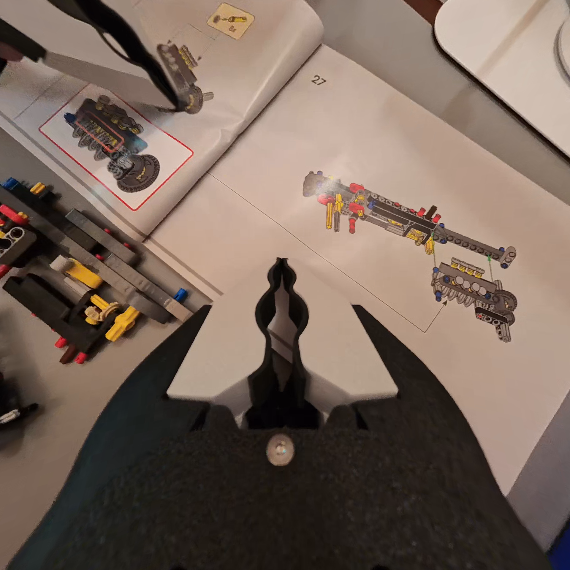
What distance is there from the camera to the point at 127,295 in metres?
0.144

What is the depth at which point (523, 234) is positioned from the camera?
0.157 metres

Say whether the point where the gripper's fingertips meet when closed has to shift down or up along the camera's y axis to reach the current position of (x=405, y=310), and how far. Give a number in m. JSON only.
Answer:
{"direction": "down", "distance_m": 0.031}

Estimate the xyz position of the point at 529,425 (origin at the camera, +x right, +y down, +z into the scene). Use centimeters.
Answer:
(14.6, 8.4, 14.3)

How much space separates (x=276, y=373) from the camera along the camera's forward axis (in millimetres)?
149

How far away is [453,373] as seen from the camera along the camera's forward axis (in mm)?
146

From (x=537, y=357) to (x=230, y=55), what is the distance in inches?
10.95

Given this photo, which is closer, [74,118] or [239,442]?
[239,442]

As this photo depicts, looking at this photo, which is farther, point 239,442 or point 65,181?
point 65,181

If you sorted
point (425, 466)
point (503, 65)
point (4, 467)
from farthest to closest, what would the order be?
point (503, 65)
point (4, 467)
point (425, 466)

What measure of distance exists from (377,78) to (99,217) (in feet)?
0.704

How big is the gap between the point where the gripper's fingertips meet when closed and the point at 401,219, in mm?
83

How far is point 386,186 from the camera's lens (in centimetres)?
16.0

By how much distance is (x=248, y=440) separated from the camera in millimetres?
51

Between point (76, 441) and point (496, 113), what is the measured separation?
0.352m

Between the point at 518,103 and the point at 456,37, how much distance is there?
66 mm

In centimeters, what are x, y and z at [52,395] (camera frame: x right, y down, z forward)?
(-14.2, 6.8, 14.6)

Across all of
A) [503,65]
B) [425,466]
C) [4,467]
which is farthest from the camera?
[503,65]

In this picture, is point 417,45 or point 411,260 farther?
point 417,45

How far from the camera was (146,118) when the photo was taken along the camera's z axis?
0.517 ft

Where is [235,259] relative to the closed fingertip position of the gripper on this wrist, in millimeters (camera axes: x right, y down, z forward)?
(-31, -2, 1)

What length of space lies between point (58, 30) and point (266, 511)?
0.193 metres

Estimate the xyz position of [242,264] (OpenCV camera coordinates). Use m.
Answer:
(-0.027, -0.013, 0.153)

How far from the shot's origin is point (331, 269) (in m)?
0.154

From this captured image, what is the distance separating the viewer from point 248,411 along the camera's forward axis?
145 mm

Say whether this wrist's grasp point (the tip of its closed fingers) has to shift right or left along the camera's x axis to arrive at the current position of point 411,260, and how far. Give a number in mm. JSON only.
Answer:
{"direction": "right", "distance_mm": 82}

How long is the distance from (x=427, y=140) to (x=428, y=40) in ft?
0.276
